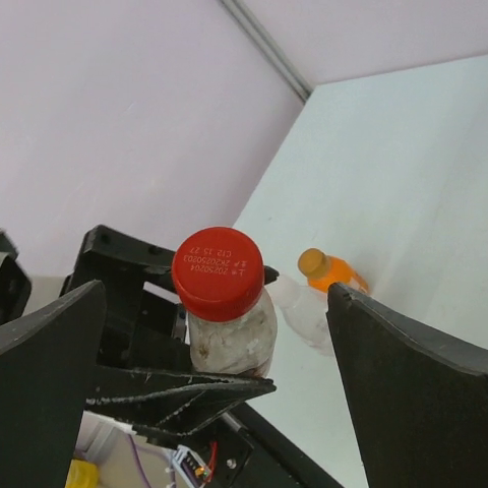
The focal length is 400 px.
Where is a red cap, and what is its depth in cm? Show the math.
Position in the image: (219, 279)
Edges: (209, 229), (227, 321)
Size in the image = √((227 − 209)² + (321 − 229)²) = 94 px
Physical size ≈ 4.1 cm
Distance from the camera = focal length × physical size ÷ size in the image = 400 × 4.1 ÷ 94 = 17.4 cm
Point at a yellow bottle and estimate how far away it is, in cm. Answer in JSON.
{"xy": [83, 473], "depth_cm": 79.2}
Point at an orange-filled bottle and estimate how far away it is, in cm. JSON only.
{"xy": [322, 269], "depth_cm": 53.4}
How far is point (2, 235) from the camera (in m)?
0.23
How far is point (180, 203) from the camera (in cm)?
90.0
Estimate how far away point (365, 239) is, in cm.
64.0
